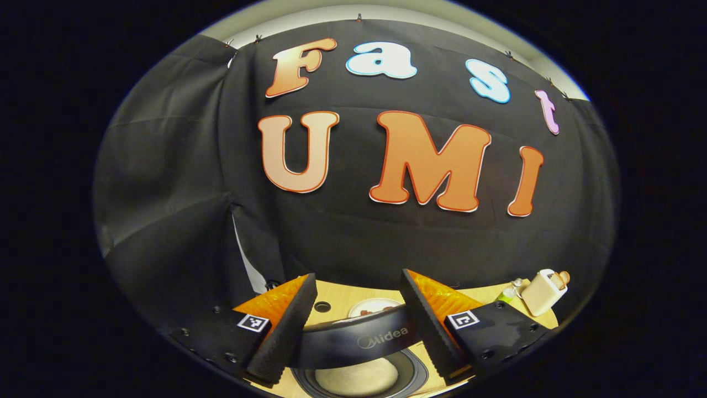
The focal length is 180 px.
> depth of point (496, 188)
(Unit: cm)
Somewhere near 45.6cm.
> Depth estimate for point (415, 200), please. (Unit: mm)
Approximately 523mm.
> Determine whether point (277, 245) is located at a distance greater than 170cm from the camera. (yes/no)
no
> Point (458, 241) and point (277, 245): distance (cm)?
I get 82.3cm.
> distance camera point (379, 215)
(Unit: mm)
Roughly 561mm.
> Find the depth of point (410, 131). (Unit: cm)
45.6cm from the camera.
